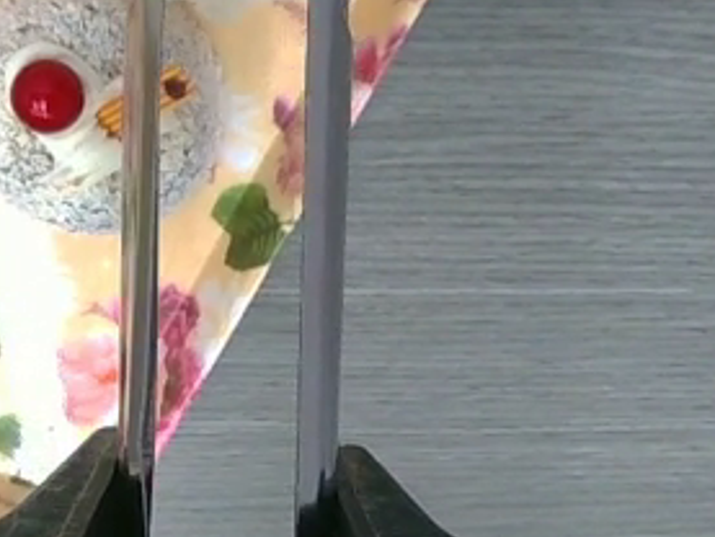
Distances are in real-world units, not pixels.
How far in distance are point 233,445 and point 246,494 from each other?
0.048ft

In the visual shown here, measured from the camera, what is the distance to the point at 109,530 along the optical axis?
99 mm

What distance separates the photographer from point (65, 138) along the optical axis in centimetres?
18.8

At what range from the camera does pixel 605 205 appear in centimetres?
25.2

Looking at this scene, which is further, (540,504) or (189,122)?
(540,504)

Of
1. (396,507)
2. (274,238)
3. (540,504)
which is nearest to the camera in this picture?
(396,507)

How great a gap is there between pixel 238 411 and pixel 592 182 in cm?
10.2

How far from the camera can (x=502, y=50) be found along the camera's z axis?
237 mm

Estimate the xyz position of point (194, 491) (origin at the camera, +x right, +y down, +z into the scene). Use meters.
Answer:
(-0.042, 0.057, 0.254)

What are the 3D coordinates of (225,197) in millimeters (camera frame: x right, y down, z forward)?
(-31, -16, 232)

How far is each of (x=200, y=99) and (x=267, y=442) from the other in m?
0.09

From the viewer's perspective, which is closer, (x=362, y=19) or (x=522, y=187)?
(x=362, y=19)

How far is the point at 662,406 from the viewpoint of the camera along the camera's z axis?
0.887 ft

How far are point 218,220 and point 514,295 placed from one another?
0.249ft

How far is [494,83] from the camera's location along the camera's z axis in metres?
0.24

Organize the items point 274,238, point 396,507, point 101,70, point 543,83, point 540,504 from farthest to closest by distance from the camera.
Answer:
point 540,504 > point 543,83 > point 274,238 > point 101,70 > point 396,507

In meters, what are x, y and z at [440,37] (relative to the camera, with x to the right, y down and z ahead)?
(0.018, -0.051, 0.234)

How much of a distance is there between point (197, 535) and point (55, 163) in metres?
0.11

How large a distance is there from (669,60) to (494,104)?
4.2 cm

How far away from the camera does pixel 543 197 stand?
0.25 meters

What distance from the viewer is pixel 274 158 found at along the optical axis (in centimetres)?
22.8

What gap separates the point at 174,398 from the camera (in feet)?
0.76

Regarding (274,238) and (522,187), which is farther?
(522,187)
